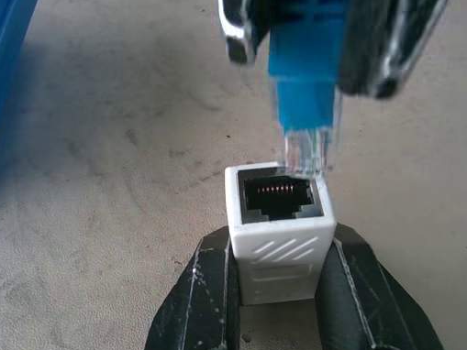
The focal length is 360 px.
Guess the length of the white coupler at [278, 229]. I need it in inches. Roughly 1.3 inches at its longest.
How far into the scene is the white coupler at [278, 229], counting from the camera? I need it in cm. The camera is 7.1 centimeters from the white coupler at [278, 229].
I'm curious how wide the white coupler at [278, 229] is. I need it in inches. I'd put it at 0.8 inches.
